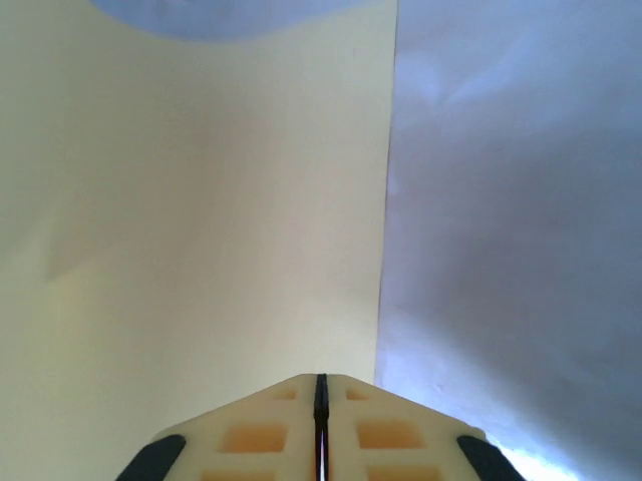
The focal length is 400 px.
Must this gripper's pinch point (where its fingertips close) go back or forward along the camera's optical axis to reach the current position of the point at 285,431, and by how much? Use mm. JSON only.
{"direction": "back", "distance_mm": 26}

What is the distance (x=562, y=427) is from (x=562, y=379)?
0.011 metres

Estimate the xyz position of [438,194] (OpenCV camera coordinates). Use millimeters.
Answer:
(31, -13, 104)

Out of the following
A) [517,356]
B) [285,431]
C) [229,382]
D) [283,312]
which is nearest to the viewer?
[285,431]

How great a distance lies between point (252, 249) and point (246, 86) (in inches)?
2.41

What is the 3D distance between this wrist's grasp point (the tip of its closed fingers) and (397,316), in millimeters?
33

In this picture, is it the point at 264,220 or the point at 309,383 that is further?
the point at 264,220

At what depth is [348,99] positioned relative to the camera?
0.392 feet

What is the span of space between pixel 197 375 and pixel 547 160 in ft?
0.540

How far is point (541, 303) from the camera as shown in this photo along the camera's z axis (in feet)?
0.297

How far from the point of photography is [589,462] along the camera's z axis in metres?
0.087

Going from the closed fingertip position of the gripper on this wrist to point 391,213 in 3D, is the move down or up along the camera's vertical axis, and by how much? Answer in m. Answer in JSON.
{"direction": "up", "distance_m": 0.044}

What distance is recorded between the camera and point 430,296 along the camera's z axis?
0.108m

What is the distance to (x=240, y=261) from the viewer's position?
0.157 meters

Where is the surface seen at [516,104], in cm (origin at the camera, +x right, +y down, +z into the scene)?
(4.5, -3.3, 9.1)

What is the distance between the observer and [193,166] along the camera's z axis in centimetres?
17.3

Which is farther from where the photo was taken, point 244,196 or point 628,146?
point 244,196

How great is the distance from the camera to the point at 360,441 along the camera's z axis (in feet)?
0.233

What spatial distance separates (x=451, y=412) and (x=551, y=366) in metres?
0.029

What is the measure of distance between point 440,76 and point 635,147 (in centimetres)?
4.6

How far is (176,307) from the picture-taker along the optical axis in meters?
0.190

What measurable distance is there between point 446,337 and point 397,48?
80 mm

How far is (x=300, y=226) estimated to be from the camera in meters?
0.135

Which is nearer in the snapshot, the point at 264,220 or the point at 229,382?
the point at 264,220

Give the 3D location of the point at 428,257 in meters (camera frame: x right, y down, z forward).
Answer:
(0.029, 0.003, 0.107)

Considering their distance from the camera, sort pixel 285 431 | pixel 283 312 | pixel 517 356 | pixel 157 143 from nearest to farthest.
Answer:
1. pixel 285 431
2. pixel 517 356
3. pixel 283 312
4. pixel 157 143

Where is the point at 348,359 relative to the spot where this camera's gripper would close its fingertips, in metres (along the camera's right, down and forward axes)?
(0.008, 0.001, 0.033)
